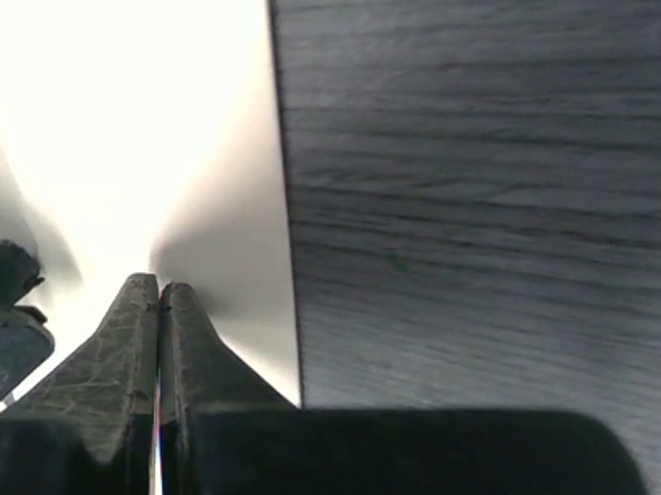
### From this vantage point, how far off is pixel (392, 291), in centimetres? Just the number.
12.0

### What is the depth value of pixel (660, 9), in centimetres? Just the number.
8.2

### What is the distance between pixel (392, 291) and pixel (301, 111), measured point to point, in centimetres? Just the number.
3.3

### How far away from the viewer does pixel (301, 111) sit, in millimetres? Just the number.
110

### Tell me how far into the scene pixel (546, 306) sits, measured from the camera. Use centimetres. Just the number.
10.8

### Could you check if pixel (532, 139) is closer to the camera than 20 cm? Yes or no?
yes

